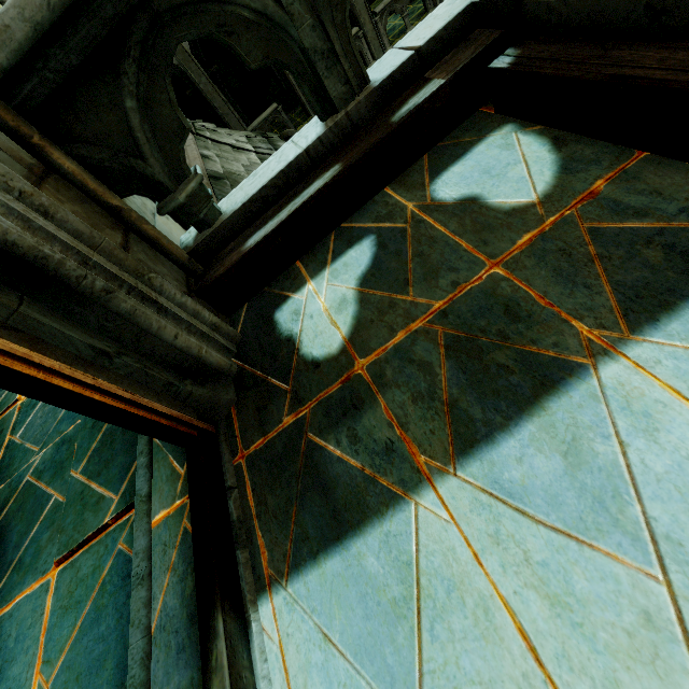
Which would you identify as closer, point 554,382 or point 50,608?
point 554,382

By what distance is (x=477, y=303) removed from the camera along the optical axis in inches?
46.7

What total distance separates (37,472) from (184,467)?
1.91 m

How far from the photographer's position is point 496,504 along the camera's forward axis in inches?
34.2

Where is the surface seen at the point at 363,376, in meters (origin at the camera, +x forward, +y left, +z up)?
(1.28, -0.07, -0.12)

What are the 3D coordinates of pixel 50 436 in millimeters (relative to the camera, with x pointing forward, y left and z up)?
(2789, 2384, -745)

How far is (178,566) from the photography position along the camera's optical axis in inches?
50.1

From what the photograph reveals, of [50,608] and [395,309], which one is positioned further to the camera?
[50,608]

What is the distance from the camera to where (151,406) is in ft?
4.21

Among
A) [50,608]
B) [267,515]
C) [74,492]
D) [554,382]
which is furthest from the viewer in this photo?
[74,492]

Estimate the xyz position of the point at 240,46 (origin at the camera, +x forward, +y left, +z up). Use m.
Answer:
(1.47, 0.44, 1.27)

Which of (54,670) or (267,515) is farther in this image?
(54,670)

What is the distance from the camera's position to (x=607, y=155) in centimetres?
122

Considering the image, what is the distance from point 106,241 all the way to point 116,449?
4.60 ft

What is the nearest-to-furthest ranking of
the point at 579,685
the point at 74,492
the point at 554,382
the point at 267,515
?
the point at 579,685 → the point at 554,382 → the point at 267,515 → the point at 74,492

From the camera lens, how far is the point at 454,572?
0.84 metres

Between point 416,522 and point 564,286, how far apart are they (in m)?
0.83

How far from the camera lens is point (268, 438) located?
136 centimetres

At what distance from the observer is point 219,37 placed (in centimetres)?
143

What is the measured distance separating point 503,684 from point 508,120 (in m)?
1.98

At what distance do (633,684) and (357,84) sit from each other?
7.33 ft

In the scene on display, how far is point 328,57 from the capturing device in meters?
1.58

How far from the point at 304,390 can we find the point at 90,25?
1540mm
